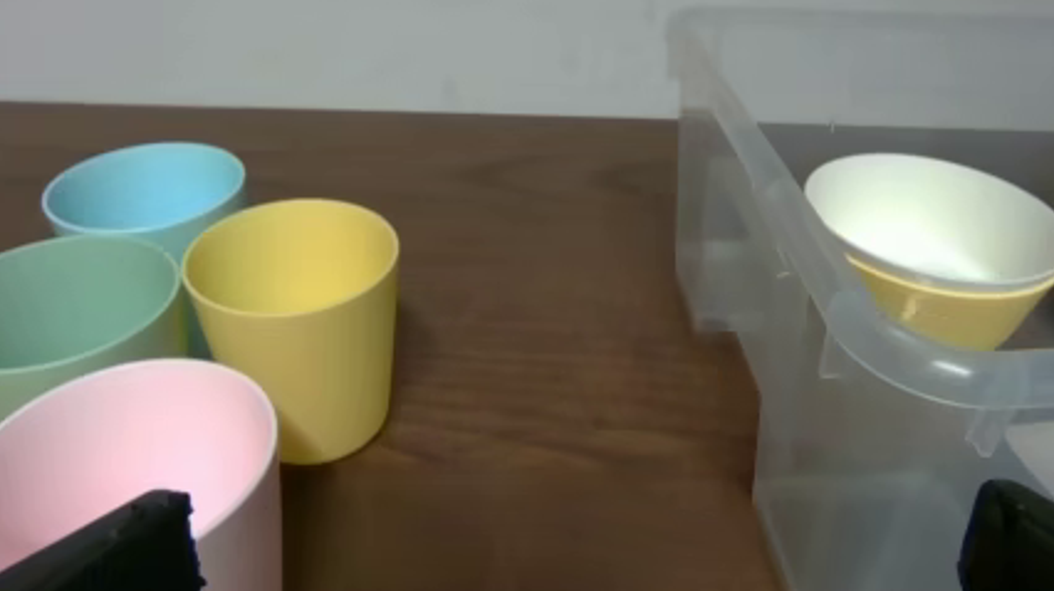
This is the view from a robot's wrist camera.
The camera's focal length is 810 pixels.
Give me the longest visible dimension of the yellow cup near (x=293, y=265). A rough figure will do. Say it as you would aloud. ten centimetres
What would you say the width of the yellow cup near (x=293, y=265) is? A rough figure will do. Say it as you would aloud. seven centimetres
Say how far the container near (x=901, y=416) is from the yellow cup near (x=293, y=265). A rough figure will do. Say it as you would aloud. twenty-four centimetres
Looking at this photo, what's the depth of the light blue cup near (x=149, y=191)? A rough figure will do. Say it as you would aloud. thirty-six centimetres
